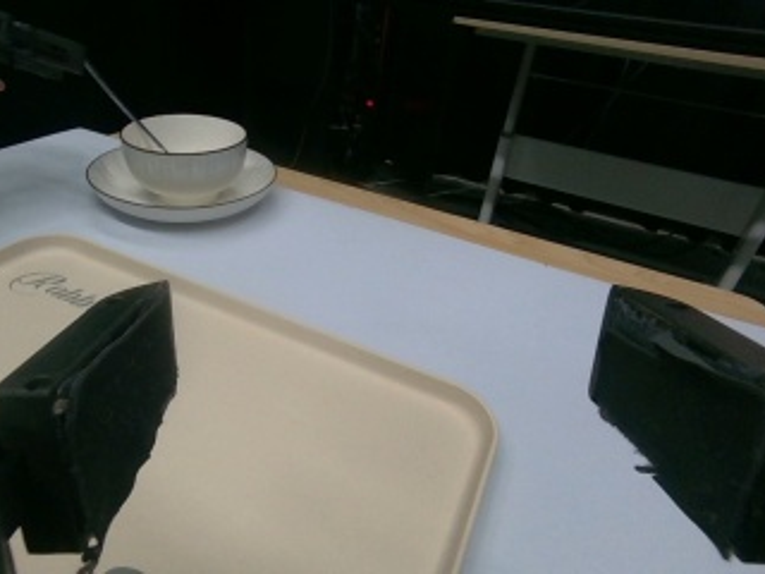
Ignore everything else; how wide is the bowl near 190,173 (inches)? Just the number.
4
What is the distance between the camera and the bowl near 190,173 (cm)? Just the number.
45
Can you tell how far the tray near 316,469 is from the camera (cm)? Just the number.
27
